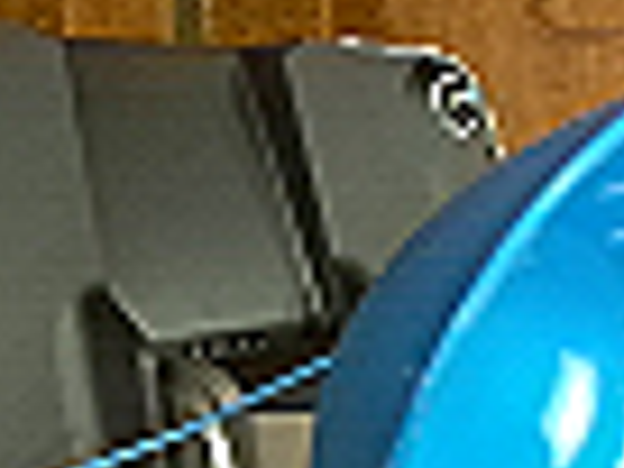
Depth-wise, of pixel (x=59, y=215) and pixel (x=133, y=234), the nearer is pixel (x=59, y=215).
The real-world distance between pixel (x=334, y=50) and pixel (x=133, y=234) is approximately 9.8 inches.
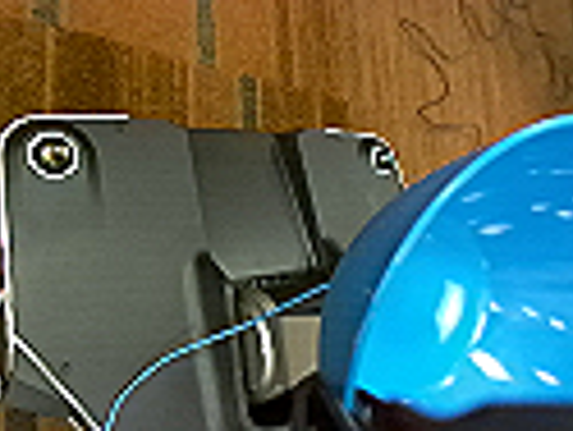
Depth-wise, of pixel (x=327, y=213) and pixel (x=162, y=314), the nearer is pixel (x=162, y=314).
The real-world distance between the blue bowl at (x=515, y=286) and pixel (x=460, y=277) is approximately 1.0 inches.
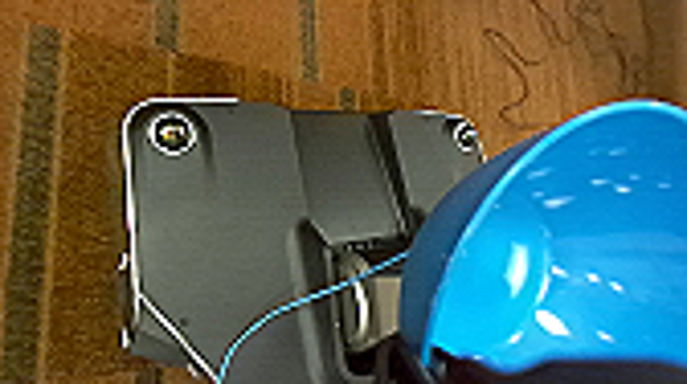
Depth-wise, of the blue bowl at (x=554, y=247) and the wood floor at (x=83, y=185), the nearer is the blue bowl.
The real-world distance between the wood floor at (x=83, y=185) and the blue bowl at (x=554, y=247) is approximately 29.1 inches.
